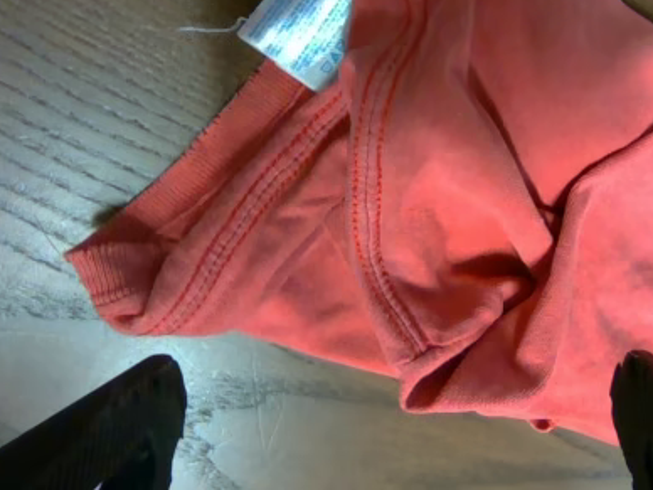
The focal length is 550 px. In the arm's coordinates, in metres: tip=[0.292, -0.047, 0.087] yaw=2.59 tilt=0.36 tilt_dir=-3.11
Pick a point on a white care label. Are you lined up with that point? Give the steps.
White care label: pixel (297, 26)
Spot straight below the gripper: (317, 230)
Gap right in the image ≈ -0.004 m
Gap up in the image ≈ 0.061 m
Image right, in the arm's axes = (cos(yaw), sin(yaw)) = (cos(2.59), sin(2.59)) = (-0.852, 0.524)
Image up, in the arm's axes = (-sin(yaw), cos(yaw)) = (-0.524, -0.852)
Move = gap right * image right + gap up * image up = -0.004 * (-0.852, 0.524) + 0.061 * (-0.524, -0.852) = (-0.029, -0.054) m
New position = tip + move = (0.292, -0.047) + (-0.029, -0.054) = (0.263, -0.101) m
Length of the move = sqrt((-0.029)^2 + (-0.054)^2) = 0.061 m
Lined up (within 0.02 m)? 0.061 >= 0.02, so no
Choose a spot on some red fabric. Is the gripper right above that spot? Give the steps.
Red fabric: pixel (536, 204)
Spot straight below the gripper: (317, 230)
Gap right in the image ≈ 0.073 m
Gap up in the image ≈ 0.005 m
Image right, in the arm's axes = (cos(yaw), sin(yaw)) = (cos(2.59), sin(2.59)) = (-0.852, 0.524)
Image up, in the arm's axes = (-sin(yaw), cos(yaw)) = (-0.524, -0.852)
Move = gap right * image right + gap up * image up = 0.073 * (-0.852, 0.524) + 0.005 * (-0.524, -0.852) = (-0.065, 0.034) m
New position = tip + move = (0.292, -0.047) + (-0.065, 0.034) = (0.227, -0.013) m
Length of the move = sqrt((-0.065)^2 + 0.034^2) = 0.073 m
Lined up (within 0.02 m)? 0.073 >= 0.02, so no
